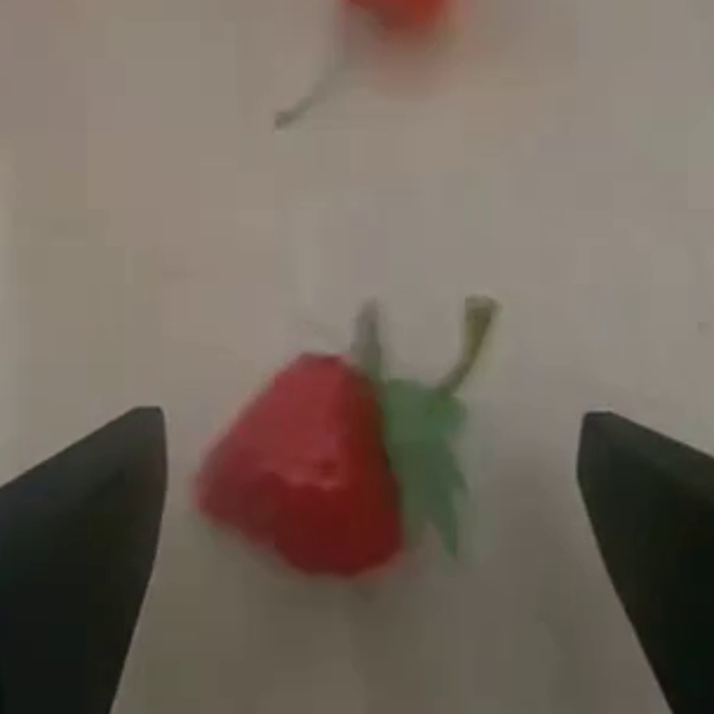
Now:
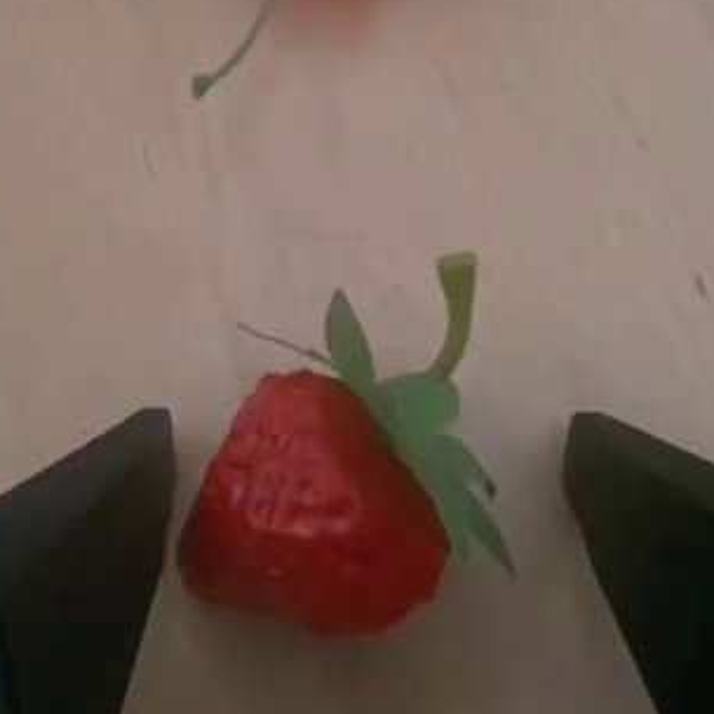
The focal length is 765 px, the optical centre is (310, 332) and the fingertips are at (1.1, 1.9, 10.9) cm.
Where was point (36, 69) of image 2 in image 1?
[142, 88]
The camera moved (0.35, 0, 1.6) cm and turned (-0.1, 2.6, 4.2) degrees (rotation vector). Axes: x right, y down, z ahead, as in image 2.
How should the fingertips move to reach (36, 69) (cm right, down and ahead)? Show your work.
Match in image 1: (142, 88)
Lens distortion: small
Without the rotation = (142, 88) rotated by (0.1, -2.6, -4.2) degrees = (87, 98)
Parallax in x = 87 - 36 = 51 px
Pixels from centre = 87 - 310 = -223 px
Depth = (focal length × move right - pixels from centre × move ahead) / parallax = (765 × 0.35 - (-223) × 1.6) / 51 = (267.75 - (-356.8)) / 51 = 624.55 / 51 = 12.2 cm
Right of the camera = (x - centre x) × depth / focal length = (36 - 310) × 12.2 / 765 = -4.4 cm
Down from the camera = (y - centre y) × depth / focal length = (69 - 332) × 12.2 / 765 = -4.2 cm
From the fingertips = (right, down, depth) - fingertips = (-4.4, -4.2, 12.2) - (1.1, 1.9, 10.9) = (-5.5, -6.1, 1.3) cm
Is that point where the fingertips would close? no
